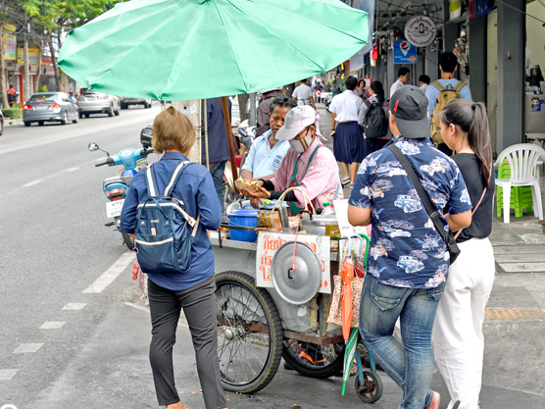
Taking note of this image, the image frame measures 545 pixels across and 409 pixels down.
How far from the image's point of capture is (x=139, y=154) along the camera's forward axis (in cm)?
1007

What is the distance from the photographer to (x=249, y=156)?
7.52 metres

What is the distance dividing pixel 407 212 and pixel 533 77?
13.0 metres

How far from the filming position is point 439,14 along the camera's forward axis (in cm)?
2071

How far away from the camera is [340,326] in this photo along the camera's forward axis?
503cm

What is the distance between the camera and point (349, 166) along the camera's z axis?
14298 mm

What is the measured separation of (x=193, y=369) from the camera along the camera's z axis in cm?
575

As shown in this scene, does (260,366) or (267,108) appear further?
(267,108)

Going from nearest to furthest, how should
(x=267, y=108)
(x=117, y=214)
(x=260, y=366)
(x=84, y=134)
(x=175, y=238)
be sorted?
(x=175, y=238), (x=260, y=366), (x=117, y=214), (x=267, y=108), (x=84, y=134)

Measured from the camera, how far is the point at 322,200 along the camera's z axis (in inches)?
216

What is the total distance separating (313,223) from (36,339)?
2.63 meters

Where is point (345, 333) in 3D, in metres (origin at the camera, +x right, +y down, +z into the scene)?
(0.41, 0.73, 4.72)

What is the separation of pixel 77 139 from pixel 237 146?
1697cm

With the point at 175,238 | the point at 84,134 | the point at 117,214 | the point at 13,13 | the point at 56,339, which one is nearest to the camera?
the point at 175,238

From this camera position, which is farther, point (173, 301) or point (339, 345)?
point (339, 345)

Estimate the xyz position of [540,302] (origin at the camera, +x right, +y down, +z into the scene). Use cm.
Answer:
(210, 77, 659)

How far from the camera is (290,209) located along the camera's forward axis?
5.64 m

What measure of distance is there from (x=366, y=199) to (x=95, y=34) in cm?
211

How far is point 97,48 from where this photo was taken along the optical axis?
498 cm

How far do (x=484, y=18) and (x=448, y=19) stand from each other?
247 cm

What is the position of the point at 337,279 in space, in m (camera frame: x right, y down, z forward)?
(0.37, 0.42, 4.75)

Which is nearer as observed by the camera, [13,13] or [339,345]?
[339,345]

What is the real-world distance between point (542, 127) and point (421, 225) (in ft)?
34.0
